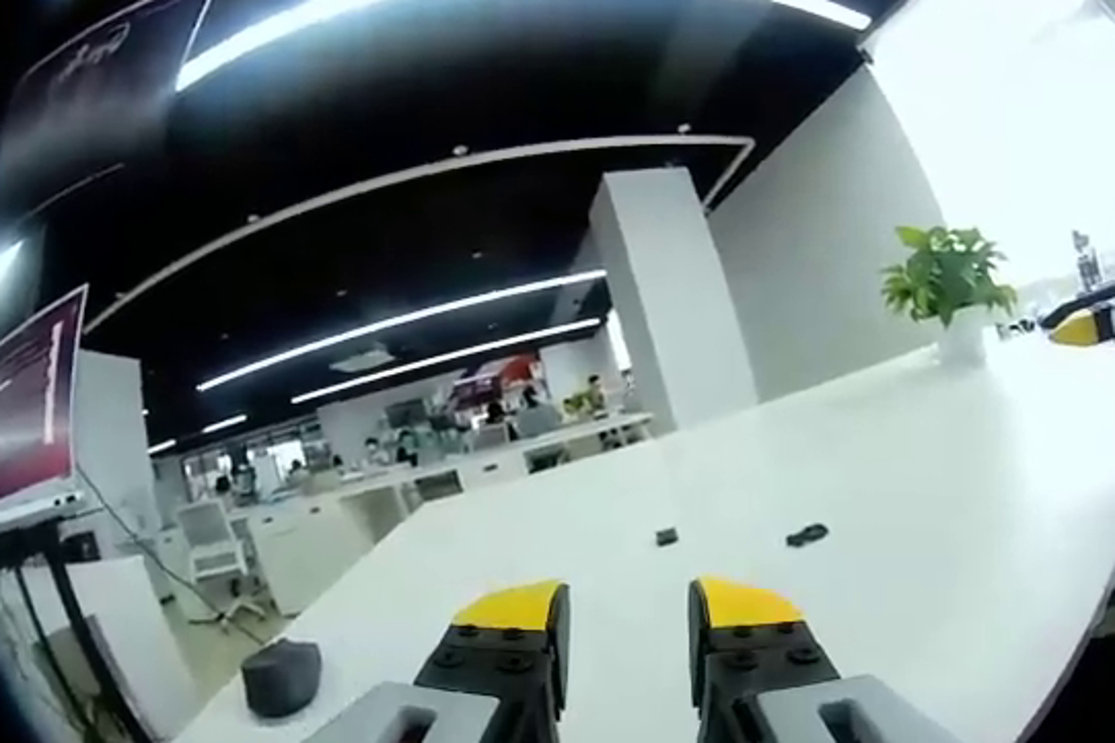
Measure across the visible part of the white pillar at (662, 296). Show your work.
True size ~ 89.3 cm
Opposite edges: (618, 309), (725, 279)
Apparent size = sqrt((725 - 618)**2 + (309 - 279)**2) = 111 px
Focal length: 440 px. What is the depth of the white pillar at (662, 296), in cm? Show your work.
Distance from the camera = focal length * true size / apparent size = 440 * 89.3 / 111 = 354.0 cm
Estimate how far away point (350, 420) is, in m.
4.607
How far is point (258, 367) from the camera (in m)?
4.016
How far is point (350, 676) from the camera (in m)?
0.216
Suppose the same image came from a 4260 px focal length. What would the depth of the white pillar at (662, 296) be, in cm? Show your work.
Distance from the camera = focal length * true size / apparent size = 4260 * 89.3 / 111 = 3427.2 cm
